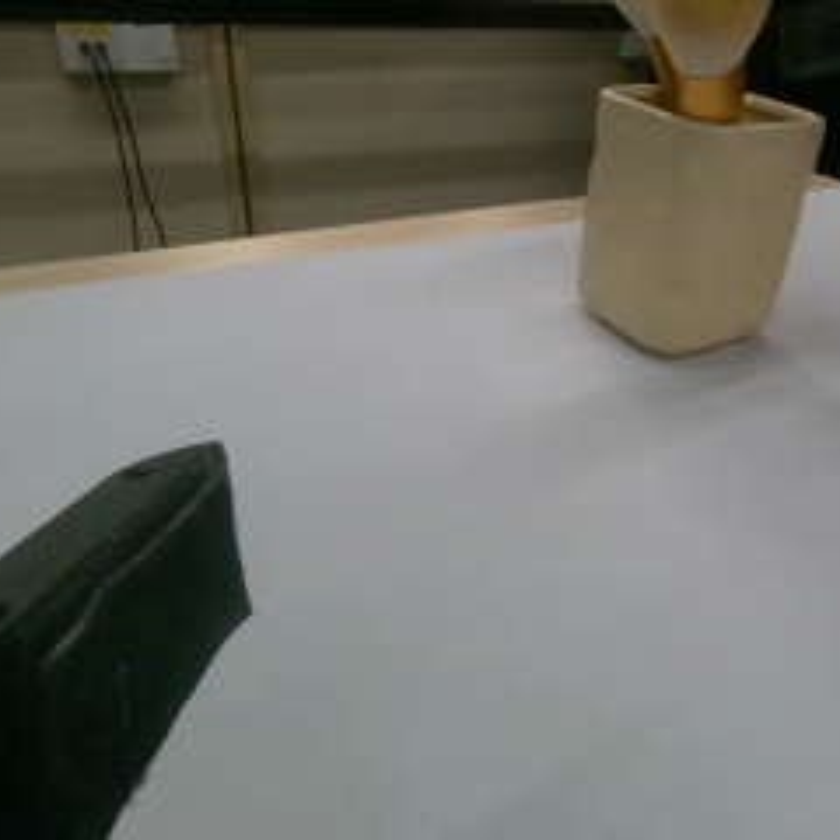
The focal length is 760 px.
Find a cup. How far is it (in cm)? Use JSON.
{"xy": [694, 218], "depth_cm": 32.0}
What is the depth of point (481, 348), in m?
0.356
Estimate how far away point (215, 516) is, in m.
0.086
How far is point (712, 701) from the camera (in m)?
0.202
